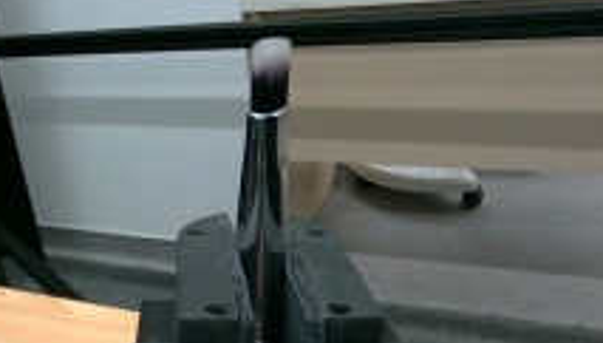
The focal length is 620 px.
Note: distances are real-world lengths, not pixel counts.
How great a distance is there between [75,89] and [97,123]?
0.342ft

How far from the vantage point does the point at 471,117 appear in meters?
1.346

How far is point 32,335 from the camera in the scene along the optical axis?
48.5 cm

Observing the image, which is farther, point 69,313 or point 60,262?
point 60,262

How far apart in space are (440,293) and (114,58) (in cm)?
96.3

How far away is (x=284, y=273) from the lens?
0.310ft

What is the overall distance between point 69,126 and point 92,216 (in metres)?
0.275

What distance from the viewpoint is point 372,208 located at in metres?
1.896

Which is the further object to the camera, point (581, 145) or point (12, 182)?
point (12, 182)

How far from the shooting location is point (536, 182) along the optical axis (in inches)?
77.96

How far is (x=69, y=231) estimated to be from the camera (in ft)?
5.730

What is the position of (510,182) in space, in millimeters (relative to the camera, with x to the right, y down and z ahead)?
(617, 42, 1991)

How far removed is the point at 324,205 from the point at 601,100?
2.814 ft

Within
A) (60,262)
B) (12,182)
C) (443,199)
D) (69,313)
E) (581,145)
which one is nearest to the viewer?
(69,313)

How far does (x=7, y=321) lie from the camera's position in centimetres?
50.6

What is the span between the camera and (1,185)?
1.434 metres

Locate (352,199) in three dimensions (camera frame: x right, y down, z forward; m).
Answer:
(0.148, 0.092, 1.957)

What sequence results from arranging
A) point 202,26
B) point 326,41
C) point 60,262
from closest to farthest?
point 326,41 < point 202,26 < point 60,262

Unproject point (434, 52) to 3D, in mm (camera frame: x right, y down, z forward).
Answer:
(253, -230, 1302)

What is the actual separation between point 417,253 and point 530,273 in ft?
0.866

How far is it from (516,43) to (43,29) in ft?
3.570

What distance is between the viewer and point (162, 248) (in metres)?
1.666

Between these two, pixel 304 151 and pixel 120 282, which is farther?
pixel 120 282
